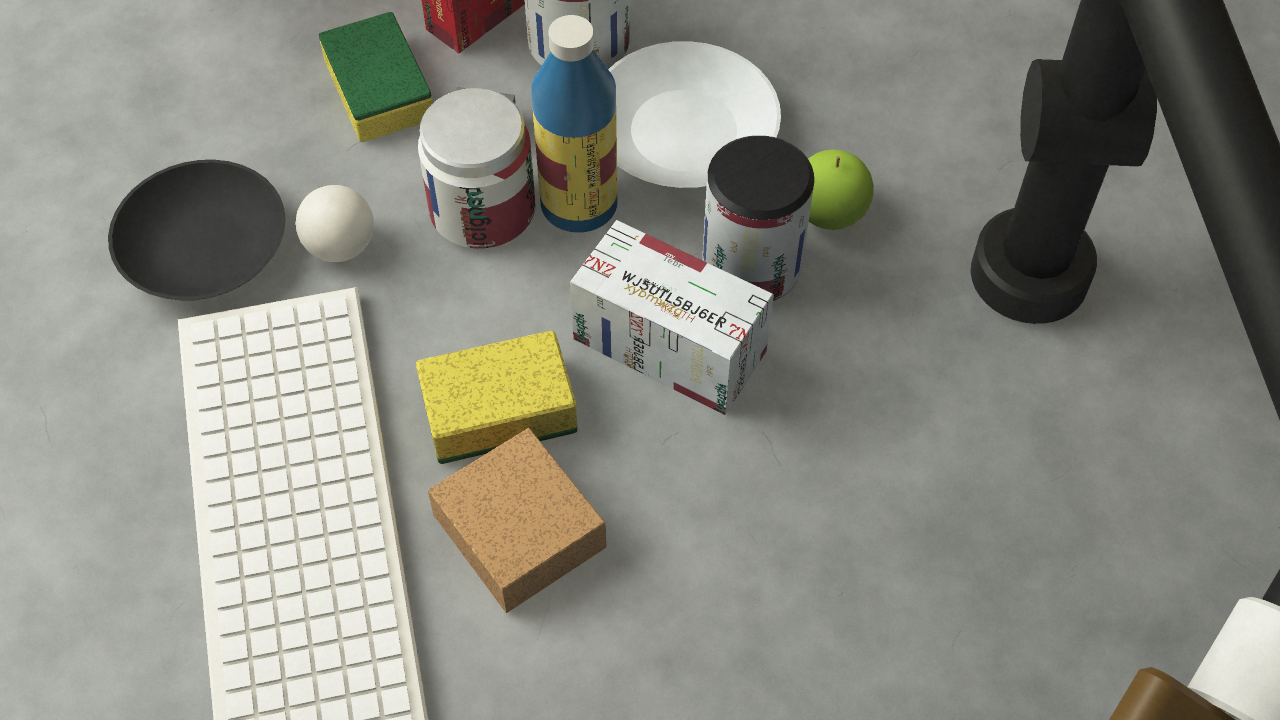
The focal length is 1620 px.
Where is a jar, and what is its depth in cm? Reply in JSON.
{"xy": [477, 168], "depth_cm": 113.6}
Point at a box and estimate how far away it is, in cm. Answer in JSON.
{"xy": [518, 519], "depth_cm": 105.3}
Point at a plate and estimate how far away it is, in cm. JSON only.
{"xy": [687, 109], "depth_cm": 128.5}
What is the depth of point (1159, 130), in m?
1.280
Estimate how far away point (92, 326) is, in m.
1.179
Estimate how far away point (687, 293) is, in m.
1.105
